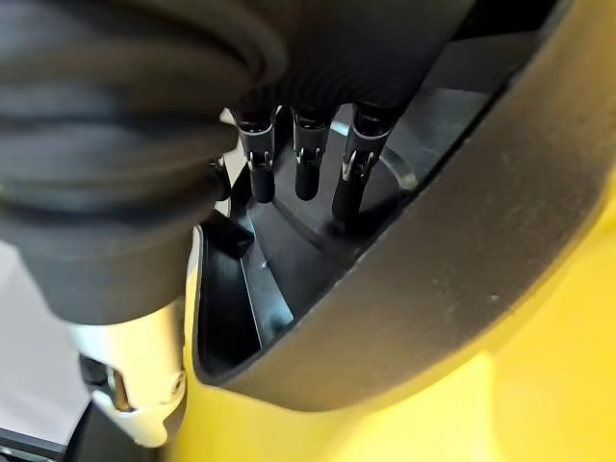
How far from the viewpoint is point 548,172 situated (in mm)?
77

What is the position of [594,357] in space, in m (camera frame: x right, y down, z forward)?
(0.086, 0.032, 0.085)

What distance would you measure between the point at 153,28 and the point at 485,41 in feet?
0.577

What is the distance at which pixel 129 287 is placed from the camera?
6.2 centimetres

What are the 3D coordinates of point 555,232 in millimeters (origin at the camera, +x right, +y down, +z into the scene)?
(74, -4, 86)

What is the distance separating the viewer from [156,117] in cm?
4.8

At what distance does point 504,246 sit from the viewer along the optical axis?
8.3 centimetres

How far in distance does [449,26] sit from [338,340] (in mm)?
77

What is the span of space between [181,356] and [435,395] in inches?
3.56

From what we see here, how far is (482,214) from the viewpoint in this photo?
0.254 feet

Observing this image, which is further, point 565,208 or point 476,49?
point 476,49

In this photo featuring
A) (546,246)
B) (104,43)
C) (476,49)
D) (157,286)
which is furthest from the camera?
(476,49)

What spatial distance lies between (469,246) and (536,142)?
29 mm

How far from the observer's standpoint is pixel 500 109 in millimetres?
67

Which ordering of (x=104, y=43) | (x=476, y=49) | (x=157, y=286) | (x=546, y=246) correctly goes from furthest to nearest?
(x=476, y=49) → (x=546, y=246) → (x=157, y=286) → (x=104, y=43)

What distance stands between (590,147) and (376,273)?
0.208ft

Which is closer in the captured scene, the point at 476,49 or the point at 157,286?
the point at 157,286

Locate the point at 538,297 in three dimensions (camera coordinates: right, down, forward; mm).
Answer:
(79, 17, 98)

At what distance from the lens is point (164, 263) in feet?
0.207

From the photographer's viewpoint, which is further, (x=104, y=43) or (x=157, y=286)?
(x=157, y=286)

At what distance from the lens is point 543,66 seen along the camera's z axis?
2.55 inches

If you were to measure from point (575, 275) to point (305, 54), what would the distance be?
103 mm

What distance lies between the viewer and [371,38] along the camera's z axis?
6.2cm
